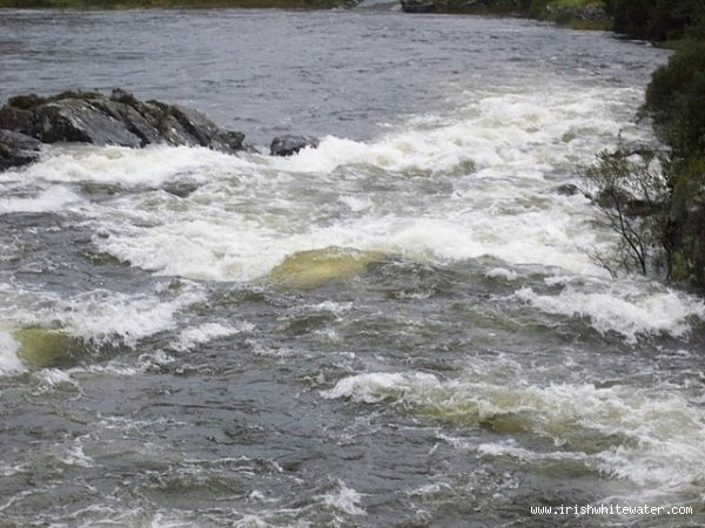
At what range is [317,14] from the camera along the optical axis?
7675 centimetres

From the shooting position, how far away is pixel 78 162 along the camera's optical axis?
80.3 ft

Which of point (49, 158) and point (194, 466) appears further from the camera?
point (49, 158)

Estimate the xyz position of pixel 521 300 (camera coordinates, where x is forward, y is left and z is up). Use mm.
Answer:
(15719, -2581, -567)

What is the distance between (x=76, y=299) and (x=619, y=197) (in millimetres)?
10223

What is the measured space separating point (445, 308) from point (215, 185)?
9.29 meters

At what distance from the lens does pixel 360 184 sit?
24.0 meters

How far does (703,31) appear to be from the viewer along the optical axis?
33.3 metres

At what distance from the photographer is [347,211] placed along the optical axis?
70.0 feet

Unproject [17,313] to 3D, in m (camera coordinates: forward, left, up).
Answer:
(14.99, 4.90, -0.73)

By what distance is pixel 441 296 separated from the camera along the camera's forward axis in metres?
16.0

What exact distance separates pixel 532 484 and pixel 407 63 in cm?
3629

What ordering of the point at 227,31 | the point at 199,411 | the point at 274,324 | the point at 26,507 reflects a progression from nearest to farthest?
the point at 26,507
the point at 199,411
the point at 274,324
the point at 227,31

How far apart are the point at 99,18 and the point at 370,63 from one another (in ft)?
111

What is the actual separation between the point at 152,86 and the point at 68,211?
57.3 feet

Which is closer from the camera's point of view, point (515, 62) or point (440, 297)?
point (440, 297)

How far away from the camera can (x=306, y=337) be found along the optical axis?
1441cm

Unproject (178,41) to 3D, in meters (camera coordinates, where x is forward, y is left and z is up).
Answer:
(53.50, 9.09, 11.60)

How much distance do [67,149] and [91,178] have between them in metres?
2.38

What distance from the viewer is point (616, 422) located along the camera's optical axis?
455 inches

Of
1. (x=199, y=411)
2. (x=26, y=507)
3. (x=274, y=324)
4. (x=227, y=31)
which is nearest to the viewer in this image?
(x=26, y=507)

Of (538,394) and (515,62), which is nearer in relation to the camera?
(538,394)

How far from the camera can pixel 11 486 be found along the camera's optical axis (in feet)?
33.8
